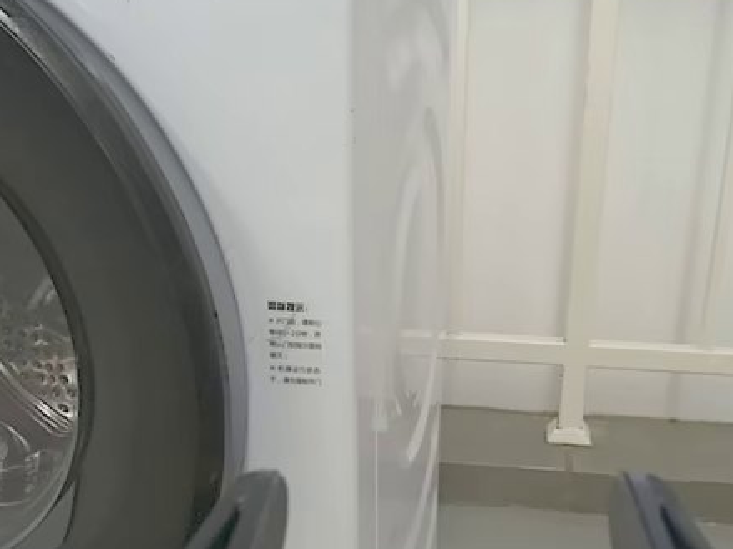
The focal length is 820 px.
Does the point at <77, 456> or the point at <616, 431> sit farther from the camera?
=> the point at <616, 431>
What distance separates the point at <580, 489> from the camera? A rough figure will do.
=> roughly 1.3 m
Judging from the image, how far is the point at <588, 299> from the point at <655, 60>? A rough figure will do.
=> roughly 0.4 m
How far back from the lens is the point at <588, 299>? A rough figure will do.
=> roughly 1.4 m
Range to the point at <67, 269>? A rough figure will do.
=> roughly 0.5 m
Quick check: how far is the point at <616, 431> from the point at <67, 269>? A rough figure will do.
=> roughly 1.2 m
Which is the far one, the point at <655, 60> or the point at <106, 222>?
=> the point at <655, 60>
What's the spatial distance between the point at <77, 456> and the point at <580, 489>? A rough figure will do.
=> roughly 1.0 m
